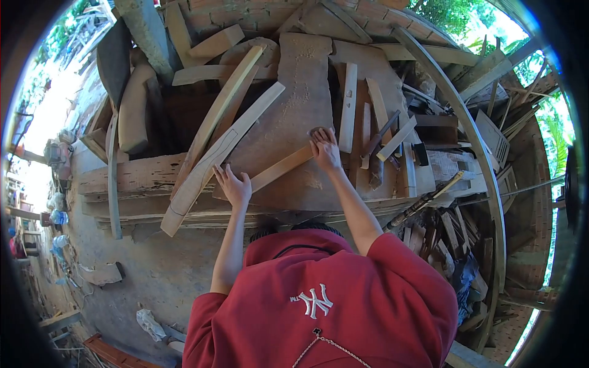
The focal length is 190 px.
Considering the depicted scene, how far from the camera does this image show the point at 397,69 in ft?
2.93

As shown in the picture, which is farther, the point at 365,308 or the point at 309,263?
the point at 309,263

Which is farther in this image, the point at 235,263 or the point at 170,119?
the point at 170,119

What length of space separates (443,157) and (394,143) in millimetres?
390

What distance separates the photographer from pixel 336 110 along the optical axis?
0.67 metres

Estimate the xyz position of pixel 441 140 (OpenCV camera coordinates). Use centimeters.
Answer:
(129.3, -41.7, 122.2)

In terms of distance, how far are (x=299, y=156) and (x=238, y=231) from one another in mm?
307

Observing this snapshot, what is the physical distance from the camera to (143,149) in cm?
76.5

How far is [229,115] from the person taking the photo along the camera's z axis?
0.66m

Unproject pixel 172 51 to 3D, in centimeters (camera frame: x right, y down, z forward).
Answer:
(-66.2, -76.0, 67.2)

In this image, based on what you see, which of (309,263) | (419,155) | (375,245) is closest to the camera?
(309,263)

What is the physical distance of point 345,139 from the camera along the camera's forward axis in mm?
638

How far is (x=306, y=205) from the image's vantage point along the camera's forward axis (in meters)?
0.60

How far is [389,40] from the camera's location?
79.1cm

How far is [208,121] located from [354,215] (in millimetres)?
577

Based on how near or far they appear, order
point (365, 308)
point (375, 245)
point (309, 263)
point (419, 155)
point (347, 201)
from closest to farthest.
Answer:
point (365, 308) → point (309, 263) → point (375, 245) → point (347, 201) → point (419, 155)

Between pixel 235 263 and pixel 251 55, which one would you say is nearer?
pixel 235 263

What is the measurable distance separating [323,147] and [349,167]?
6.27 inches

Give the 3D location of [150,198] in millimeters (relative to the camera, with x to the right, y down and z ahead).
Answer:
(-658, 48, 691)

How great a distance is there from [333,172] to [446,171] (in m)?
0.66

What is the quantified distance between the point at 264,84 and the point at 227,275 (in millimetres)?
698

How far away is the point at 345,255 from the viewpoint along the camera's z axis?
0.949 feet

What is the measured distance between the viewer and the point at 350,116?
664 mm
